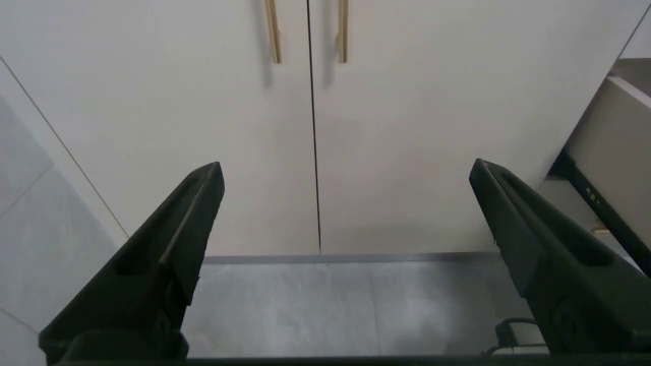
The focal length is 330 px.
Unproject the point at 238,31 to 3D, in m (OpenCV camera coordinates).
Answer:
(-0.109, -0.199, 0.421)

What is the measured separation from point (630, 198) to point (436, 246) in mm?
357

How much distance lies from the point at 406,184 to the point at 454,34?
27.3 centimetres

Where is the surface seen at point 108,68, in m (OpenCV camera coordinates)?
(-0.296, -0.164, 0.454)

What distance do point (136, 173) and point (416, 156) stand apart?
19.34 inches

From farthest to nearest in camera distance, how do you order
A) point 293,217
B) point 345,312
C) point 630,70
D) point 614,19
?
point 345,312, point 293,217, point 630,70, point 614,19

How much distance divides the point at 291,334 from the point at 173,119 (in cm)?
54.0

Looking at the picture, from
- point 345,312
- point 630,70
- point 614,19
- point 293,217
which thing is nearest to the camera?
point 614,19

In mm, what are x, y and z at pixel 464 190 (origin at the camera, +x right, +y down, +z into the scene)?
(265, 5, 634)

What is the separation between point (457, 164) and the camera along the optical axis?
1.927 ft

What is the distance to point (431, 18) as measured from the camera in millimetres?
414

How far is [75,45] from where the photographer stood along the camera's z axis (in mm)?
431

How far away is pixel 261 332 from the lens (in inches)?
30.56

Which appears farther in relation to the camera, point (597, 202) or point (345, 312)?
point (345, 312)

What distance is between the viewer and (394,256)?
2.877 feet

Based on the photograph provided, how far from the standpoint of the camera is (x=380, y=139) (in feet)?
1.802

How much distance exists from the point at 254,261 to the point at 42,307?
1.447 feet

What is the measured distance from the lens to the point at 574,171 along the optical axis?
1.889ft

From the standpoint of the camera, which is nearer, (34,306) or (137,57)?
(137,57)

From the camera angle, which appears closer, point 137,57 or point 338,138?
point 137,57

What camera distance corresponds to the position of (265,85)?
47.7cm

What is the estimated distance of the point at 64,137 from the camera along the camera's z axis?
21.03 inches

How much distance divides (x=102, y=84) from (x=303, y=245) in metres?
0.478
